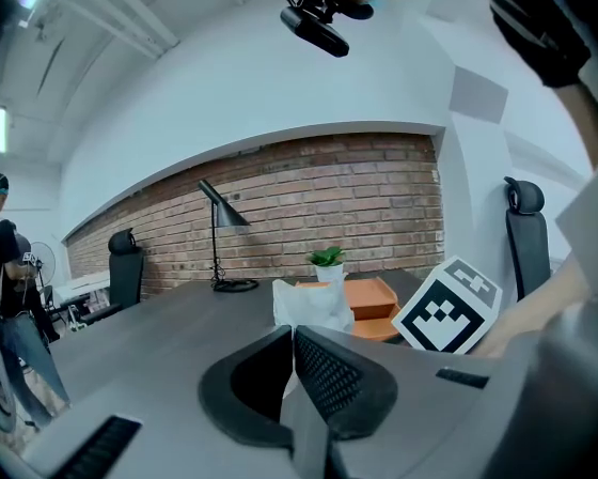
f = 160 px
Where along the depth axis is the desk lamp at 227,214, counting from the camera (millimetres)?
668mm
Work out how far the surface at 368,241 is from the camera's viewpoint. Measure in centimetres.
75.3cm
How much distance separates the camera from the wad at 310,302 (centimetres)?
12.3cm
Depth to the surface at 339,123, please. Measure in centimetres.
60.3cm
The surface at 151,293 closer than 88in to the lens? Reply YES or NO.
YES
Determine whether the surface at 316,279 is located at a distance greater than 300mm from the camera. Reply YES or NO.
YES
